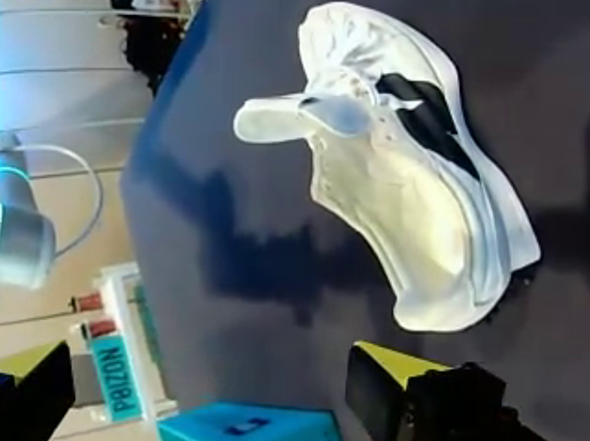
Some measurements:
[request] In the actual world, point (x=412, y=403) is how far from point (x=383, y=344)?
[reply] Just about 329 mm.
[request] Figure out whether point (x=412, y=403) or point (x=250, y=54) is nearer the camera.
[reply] Point (x=412, y=403) is in front.
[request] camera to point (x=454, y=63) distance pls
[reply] About 279 mm.
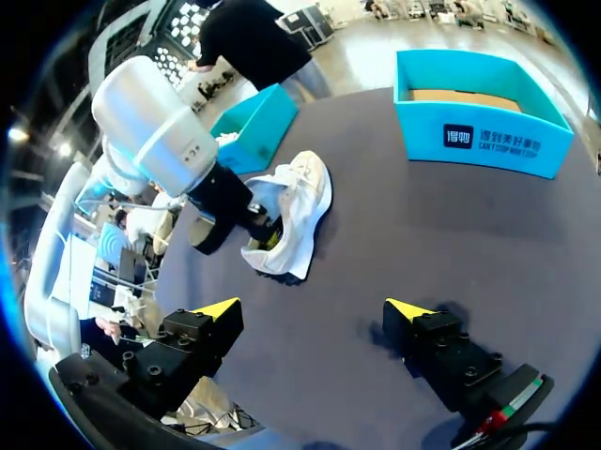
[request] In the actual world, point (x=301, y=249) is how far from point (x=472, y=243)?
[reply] Just about 299 mm.
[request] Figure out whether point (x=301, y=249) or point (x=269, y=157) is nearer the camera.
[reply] Point (x=301, y=249) is in front.
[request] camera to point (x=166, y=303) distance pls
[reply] About 623 mm.
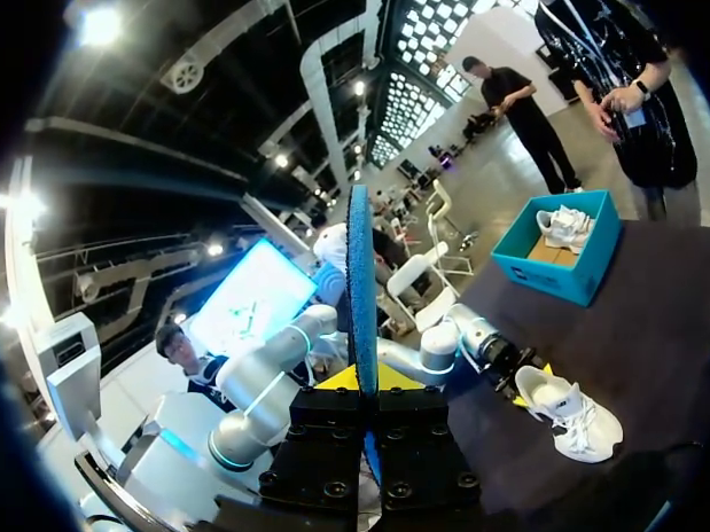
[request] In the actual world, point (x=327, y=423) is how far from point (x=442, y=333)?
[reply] Just about 573 mm.
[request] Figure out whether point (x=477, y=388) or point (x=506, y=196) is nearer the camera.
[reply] Point (x=477, y=388) is in front.
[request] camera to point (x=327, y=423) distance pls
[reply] About 74 mm.
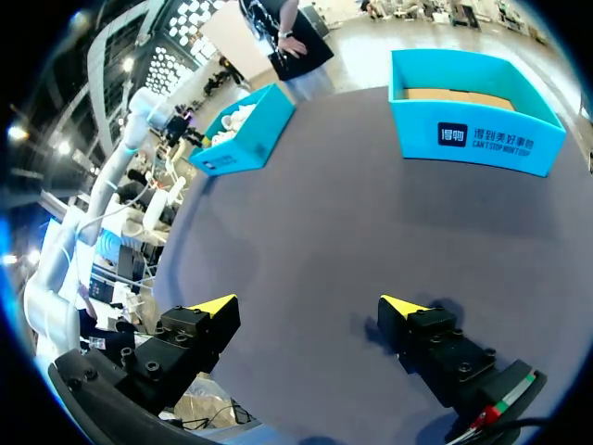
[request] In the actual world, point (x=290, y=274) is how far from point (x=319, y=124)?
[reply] Just about 442 mm.
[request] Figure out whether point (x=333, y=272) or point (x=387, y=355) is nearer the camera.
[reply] Point (x=387, y=355) is in front.
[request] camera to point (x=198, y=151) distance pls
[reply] About 696 mm.
